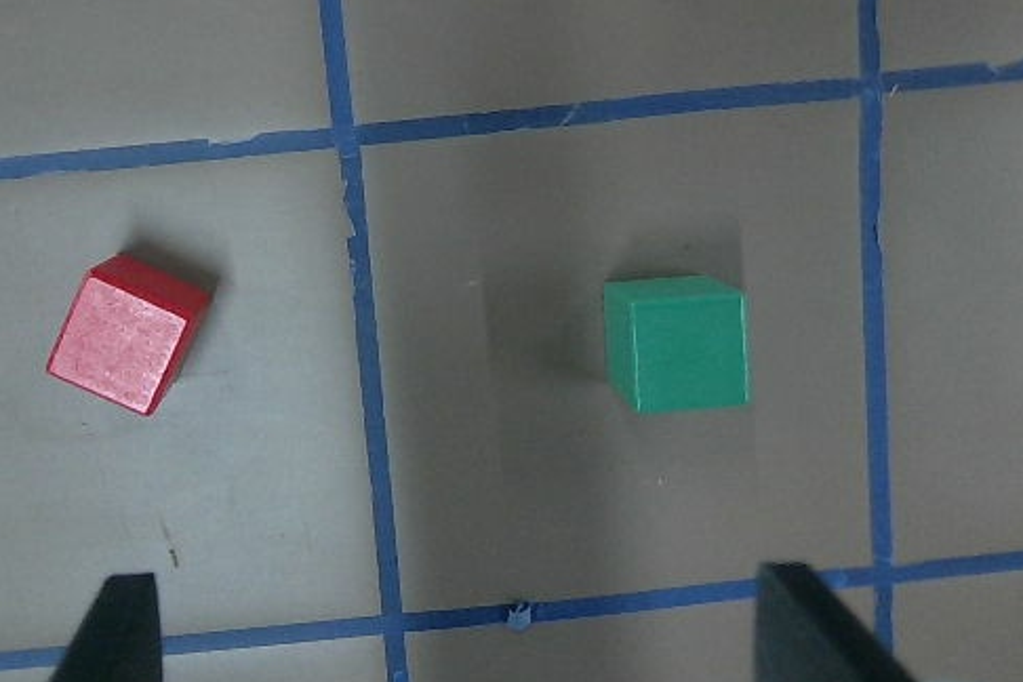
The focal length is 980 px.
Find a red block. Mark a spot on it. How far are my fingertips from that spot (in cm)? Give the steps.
Where the fingertips would meet: at (449, 589), depth ≈ 16.0 cm
Red block: at (131, 337), depth ≈ 40.8 cm
Forward = object depth − fingertip depth = 40.8 − 16.0 = 24.8 cm
Right of the fingertips ≈ -11.4 cm
Down from the fingertips ≈ -1.6 cm
Distance = √(forward² + right² + down²) = √(24.8² + (-11.4)² + (-1.6)²) = 27.3 cm
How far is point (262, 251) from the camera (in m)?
0.455
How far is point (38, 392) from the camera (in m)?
0.463
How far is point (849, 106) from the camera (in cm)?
44.9
